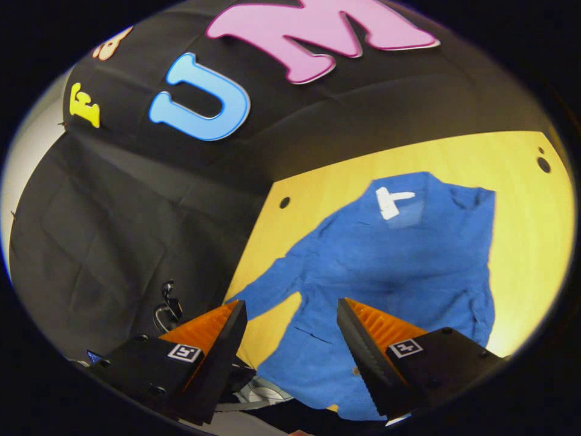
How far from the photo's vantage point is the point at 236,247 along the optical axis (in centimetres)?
106.9

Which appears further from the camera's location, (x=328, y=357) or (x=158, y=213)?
(x=158, y=213)

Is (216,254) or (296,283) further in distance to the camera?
(216,254)

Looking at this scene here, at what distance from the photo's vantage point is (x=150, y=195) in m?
0.740

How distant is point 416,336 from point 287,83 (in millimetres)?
484

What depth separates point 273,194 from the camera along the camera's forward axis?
0.805 m

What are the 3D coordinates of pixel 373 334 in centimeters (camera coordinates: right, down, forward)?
(4.8, 7.4, 8.4)

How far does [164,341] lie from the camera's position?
0.063 metres

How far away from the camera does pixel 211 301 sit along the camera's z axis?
0.995 metres

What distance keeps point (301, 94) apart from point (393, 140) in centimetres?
27.4

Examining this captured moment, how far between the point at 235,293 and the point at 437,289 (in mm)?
623

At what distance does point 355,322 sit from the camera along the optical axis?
0.333 feet

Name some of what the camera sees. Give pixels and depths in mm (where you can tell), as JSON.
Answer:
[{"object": "white tag", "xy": [392, 201], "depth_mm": 394}, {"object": "yellow wooden bench", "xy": [531, 199]}]

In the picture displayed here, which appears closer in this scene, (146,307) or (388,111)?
(388,111)

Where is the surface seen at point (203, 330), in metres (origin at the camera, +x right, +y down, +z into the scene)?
(-0.052, 0.076, 0.089)

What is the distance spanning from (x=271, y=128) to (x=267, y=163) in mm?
204

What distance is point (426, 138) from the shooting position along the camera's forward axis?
0.374 metres

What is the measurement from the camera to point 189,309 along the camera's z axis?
0.896 meters
